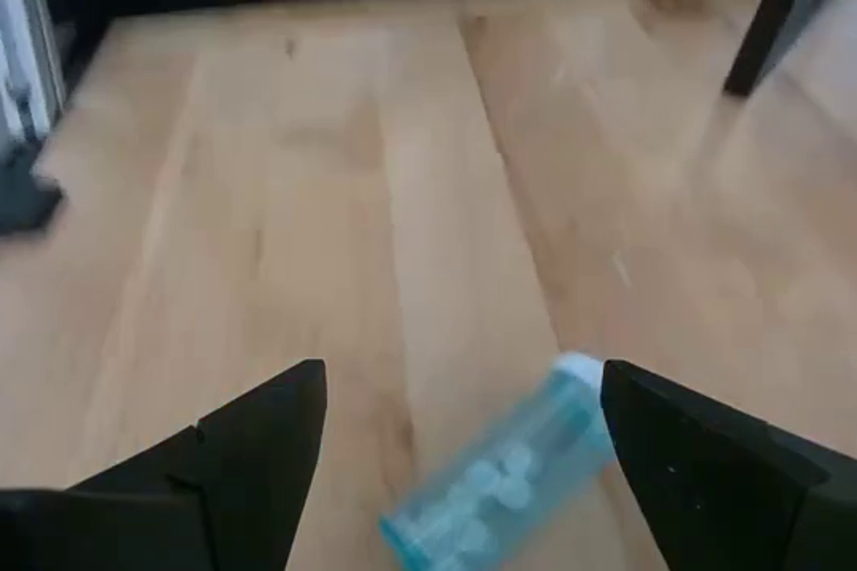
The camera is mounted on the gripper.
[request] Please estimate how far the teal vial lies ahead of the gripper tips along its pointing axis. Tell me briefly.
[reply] Roughly 8 millimeters ahead of the tips.
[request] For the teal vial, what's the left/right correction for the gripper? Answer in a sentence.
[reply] That's 11 millimeters right.
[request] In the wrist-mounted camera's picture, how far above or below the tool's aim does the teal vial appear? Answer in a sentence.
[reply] That's 33 millimeters down, gripper frame.
